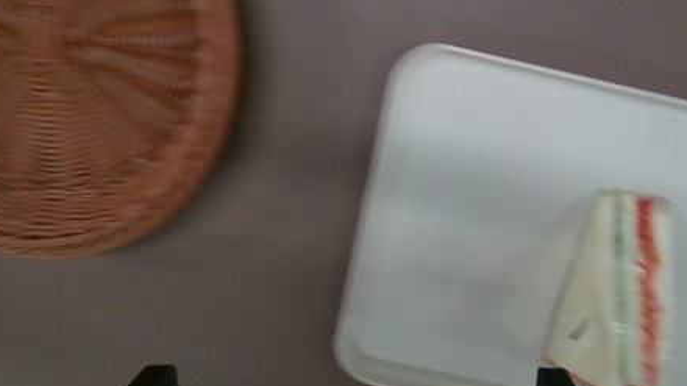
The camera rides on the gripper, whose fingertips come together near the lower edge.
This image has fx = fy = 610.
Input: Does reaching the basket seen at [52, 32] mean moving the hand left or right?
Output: left
